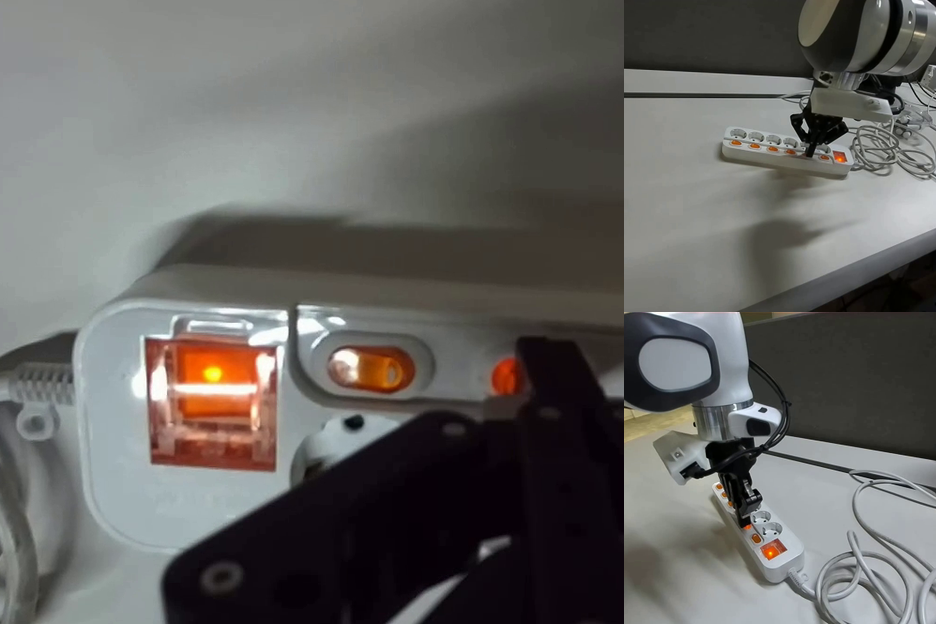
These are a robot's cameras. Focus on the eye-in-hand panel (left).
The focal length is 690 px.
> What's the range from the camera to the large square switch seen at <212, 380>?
17.8 centimeters.
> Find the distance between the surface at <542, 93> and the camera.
18.2 centimeters.
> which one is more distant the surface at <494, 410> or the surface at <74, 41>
The surface at <74, 41>.
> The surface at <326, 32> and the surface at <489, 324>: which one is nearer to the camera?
The surface at <489, 324>.
